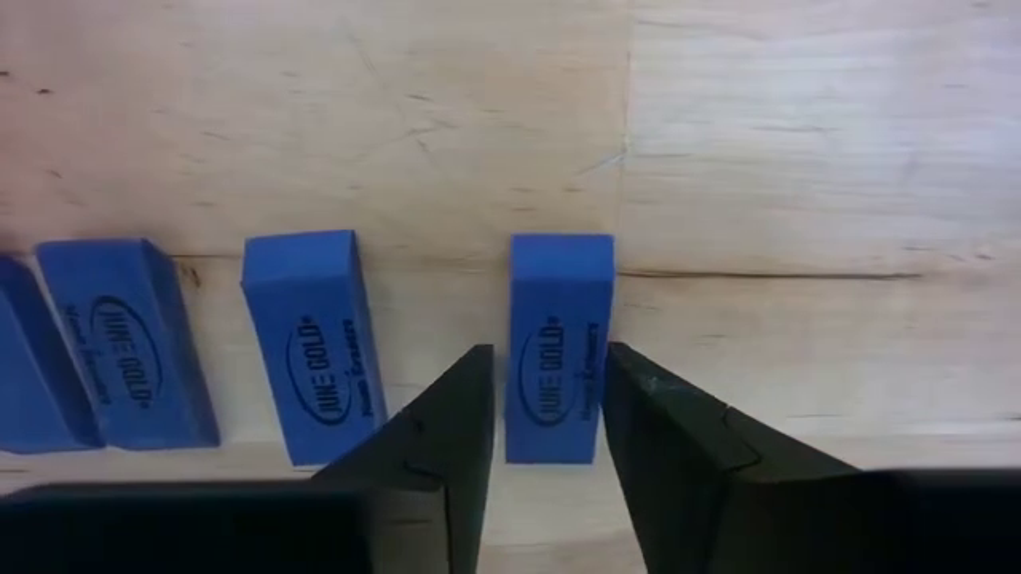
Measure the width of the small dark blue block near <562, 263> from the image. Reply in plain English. The small dark blue block near <562, 263> is approximately 2 cm in width.
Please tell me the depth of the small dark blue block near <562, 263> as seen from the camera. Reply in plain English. The depth of the small dark blue block near <562, 263> is 10 cm.
